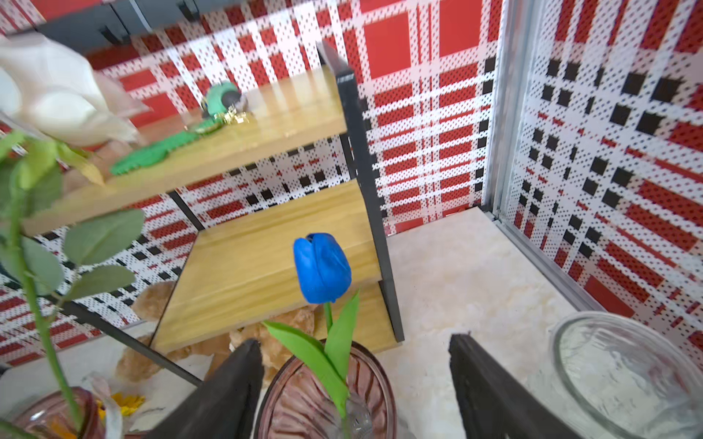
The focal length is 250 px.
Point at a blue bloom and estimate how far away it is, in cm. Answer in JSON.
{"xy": [323, 267], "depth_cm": 14.5}
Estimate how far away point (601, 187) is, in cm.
35.1
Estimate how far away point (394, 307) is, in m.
0.321
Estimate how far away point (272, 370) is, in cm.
36.4
